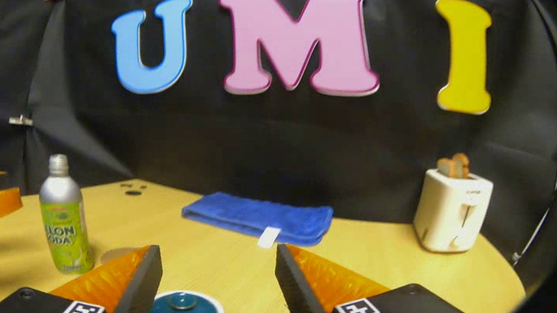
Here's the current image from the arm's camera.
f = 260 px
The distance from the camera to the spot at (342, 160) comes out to twenty-three inches.
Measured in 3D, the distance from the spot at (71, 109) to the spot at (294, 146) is thirty-eight inches.
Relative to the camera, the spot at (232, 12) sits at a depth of twenty-three inches.
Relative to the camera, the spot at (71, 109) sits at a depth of thirty-two inches.
